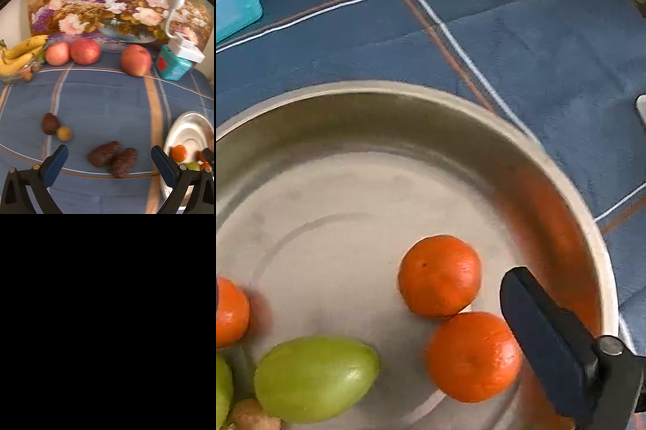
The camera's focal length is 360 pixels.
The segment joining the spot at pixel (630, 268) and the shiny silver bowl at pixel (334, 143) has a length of 17.8 centimetres.
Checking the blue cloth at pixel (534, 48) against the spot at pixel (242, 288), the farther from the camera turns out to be the blue cloth at pixel (534, 48).
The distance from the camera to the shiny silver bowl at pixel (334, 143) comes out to 18.4 centimetres.
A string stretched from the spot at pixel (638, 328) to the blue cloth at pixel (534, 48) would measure 18.8 centimetres.
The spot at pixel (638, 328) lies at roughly 16.8 centimetres from the camera.
